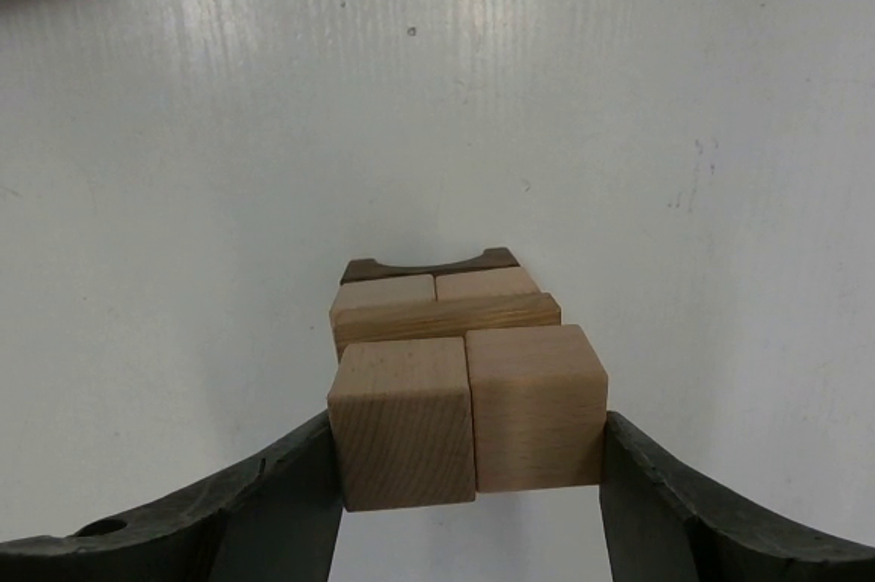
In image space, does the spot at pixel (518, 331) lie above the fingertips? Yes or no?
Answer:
yes
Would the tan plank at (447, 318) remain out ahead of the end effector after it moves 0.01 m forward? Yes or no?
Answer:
yes
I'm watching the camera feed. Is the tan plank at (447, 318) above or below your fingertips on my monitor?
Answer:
above
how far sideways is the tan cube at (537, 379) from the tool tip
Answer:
right by 1.4 cm
